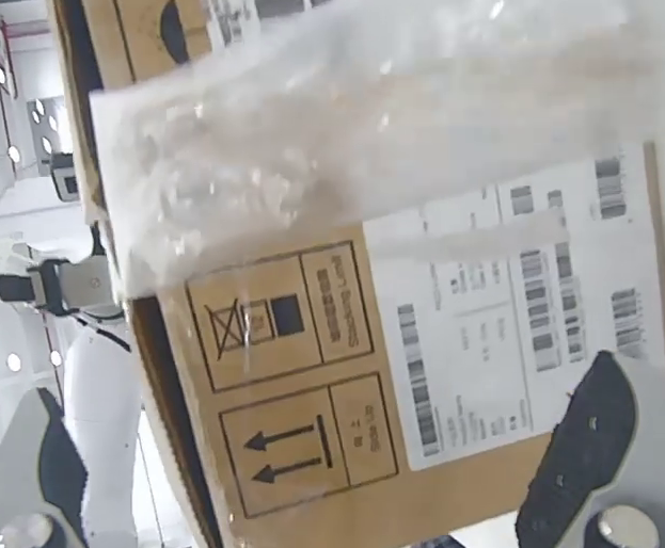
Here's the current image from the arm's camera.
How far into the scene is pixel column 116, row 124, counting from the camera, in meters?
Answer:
0.13 meters.
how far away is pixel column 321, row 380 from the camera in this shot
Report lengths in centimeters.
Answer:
14 centimeters.
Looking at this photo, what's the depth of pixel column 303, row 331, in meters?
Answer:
0.14 meters.
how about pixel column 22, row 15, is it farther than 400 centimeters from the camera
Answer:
Yes.
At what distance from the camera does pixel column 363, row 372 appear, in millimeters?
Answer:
144 millimeters.
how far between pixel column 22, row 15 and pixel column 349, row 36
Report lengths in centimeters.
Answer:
789 centimeters.
